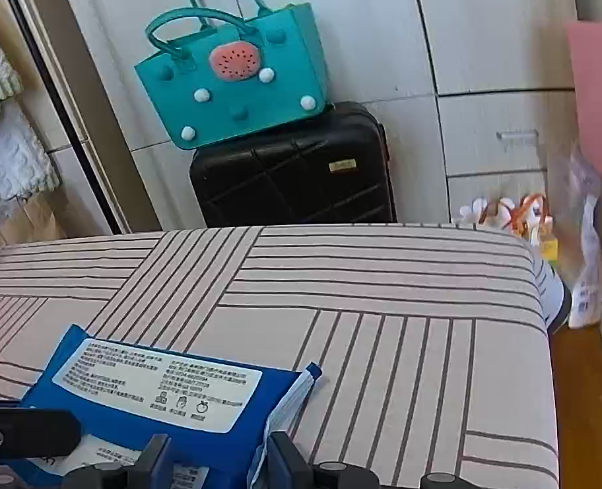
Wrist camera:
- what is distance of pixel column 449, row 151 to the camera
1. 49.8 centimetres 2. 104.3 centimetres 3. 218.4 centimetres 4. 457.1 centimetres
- 2
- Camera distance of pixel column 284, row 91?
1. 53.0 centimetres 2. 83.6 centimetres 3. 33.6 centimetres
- 2
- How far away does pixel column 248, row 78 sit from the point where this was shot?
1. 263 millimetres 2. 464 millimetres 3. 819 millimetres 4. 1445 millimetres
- 3
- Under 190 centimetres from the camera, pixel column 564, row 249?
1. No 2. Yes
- 2
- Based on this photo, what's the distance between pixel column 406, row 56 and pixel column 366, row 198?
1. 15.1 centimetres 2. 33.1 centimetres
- 2
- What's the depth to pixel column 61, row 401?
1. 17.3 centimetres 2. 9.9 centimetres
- 1
